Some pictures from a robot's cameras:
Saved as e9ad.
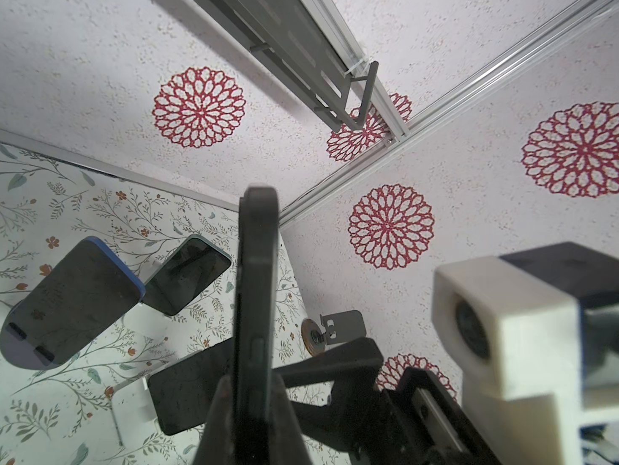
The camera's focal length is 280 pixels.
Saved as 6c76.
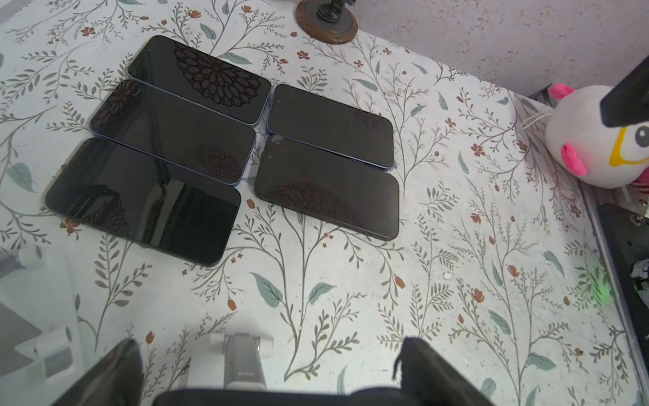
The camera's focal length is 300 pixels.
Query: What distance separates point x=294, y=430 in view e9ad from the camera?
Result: The estimated depth of point x=294, y=430 in view e9ad from the camera is 68 mm.
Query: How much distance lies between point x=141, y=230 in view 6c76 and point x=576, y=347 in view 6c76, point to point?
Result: The Euclidean distance from point x=141, y=230 in view 6c76 to point x=576, y=347 in view 6c76 measures 405 mm.
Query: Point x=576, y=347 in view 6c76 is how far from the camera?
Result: The range from the camera to point x=576, y=347 in view 6c76 is 330 mm.
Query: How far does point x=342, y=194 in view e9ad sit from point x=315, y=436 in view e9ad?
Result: Taking depth into account, point x=315, y=436 in view e9ad and point x=342, y=194 in view e9ad are 729 mm apart.
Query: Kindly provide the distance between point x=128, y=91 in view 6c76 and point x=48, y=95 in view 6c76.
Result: In the real scene, point x=128, y=91 in view 6c76 and point x=48, y=95 in view 6c76 are separated by 74 mm, point to point.
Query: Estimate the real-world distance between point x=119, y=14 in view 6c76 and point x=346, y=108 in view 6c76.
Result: Measured in 3D, the distance from point x=119, y=14 in view 6c76 to point x=346, y=108 in view 6c76 is 293 mm.
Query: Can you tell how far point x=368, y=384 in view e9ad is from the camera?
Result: Seen from the camera, point x=368, y=384 in view e9ad lies at a depth of 172 mm.
